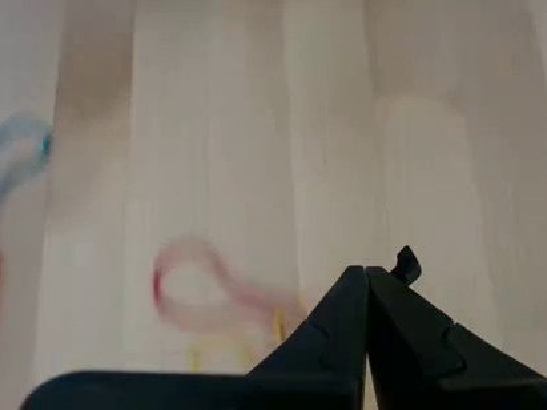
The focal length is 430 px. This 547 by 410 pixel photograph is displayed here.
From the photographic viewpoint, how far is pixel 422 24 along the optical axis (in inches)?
9.54

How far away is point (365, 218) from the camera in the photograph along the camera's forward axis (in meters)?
0.22

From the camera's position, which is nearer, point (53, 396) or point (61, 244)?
point (53, 396)

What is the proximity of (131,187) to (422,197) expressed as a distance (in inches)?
6.21

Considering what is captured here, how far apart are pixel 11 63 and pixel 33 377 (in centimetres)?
18.9

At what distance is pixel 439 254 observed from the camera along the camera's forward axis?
8.16 inches

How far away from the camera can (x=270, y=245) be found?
22.3 centimetres

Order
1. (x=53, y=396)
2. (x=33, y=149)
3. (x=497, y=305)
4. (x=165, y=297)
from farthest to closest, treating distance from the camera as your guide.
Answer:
(x=33, y=149)
(x=165, y=297)
(x=497, y=305)
(x=53, y=396)

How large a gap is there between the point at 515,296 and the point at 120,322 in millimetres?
197

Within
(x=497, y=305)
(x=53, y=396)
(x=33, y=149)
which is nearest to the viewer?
(x=53, y=396)

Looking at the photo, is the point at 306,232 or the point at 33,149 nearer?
the point at 306,232

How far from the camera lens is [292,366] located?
2.33 inches

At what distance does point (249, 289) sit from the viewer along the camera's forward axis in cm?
21.9

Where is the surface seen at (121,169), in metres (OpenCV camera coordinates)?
(-0.084, -0.020, 0.250)

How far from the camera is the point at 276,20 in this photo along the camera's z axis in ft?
0.85

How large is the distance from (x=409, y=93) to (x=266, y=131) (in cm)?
8.1

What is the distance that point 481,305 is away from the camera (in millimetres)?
198

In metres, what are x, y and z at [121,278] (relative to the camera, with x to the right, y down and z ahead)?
(-0.079, 0.039, 0.232)

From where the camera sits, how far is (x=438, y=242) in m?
0.21

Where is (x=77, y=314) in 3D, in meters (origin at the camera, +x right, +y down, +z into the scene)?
(-0.101, 0.057, 0.231)

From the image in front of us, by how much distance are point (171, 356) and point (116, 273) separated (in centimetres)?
5.3

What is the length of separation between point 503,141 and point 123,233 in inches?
8.20

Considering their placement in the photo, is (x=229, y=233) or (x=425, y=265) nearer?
(x=425, y=265)
